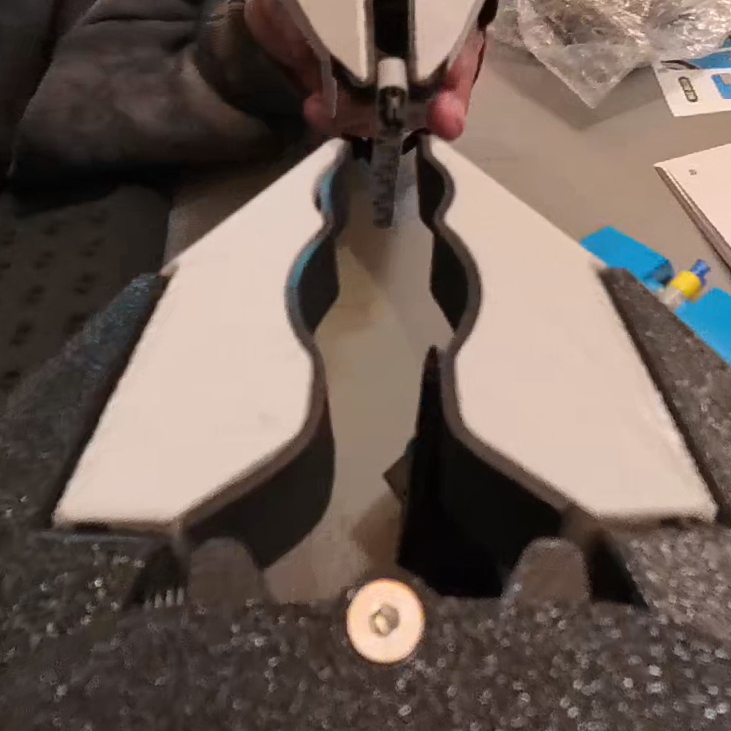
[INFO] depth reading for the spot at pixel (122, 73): 30.4 cm.
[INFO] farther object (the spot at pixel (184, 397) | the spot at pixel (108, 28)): The spot at pixel (108, 28).
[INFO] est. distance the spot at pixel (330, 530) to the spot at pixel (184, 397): 17.0 cm.
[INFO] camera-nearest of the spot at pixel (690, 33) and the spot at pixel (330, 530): The spot at pixel (330, 530).
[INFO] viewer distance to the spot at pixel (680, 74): 30.8 cm.
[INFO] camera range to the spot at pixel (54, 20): 33.2 cm.
